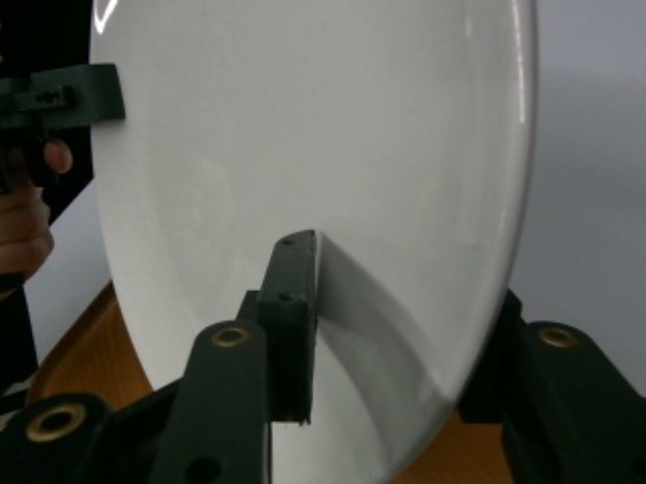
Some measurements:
[request] How far does the spot at pixel (x=132, y=97) lie from the point of view of this shot? Round it.
[reply] about 19cm
[request] The spot at pixel (x=471, y=75) is it farther from camera than the spot at pixel (x=136, y=178)?
[reply] no
[request] Is it the case that the spot at pixel (x=378, y=192) lies farther from the camera than the spot at pixel (x=572, y=382)?
[reply] yes
[request] Tell me how far into the scene the spot at pixel (x=416, y=319) sits, measured from the camera. Round it.
[reply] about 8cm
